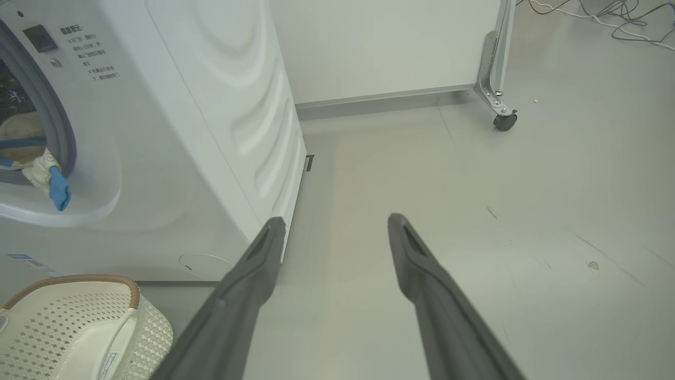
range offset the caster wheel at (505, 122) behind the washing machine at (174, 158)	47 centimeters
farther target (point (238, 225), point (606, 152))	point (606, 152)
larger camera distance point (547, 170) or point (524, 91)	point (524, 91)
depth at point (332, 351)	43 centimeters
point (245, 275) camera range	8 centimeters
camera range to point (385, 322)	45 centimeters
